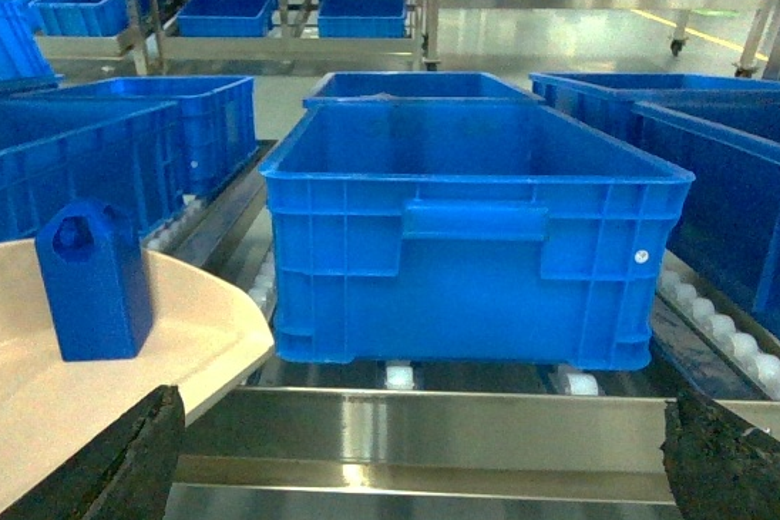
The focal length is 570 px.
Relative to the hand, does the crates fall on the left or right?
right
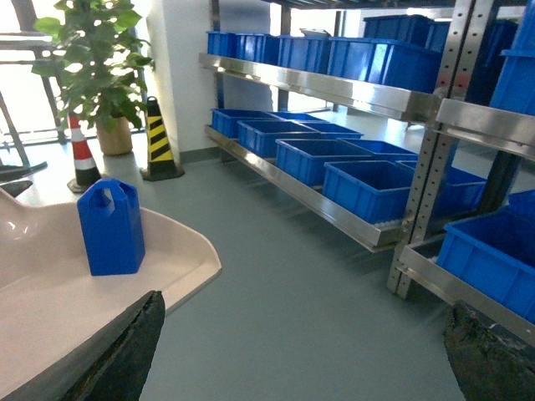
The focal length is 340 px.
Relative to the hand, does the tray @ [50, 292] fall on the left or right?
left
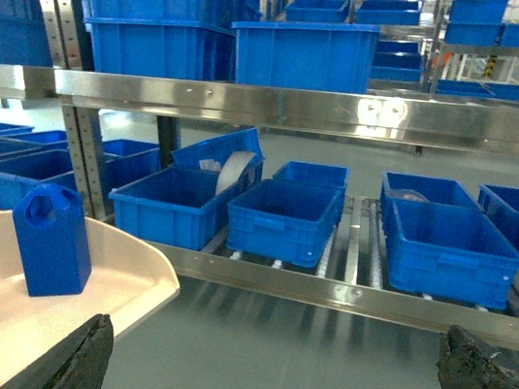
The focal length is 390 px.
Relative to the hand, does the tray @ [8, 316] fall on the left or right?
left
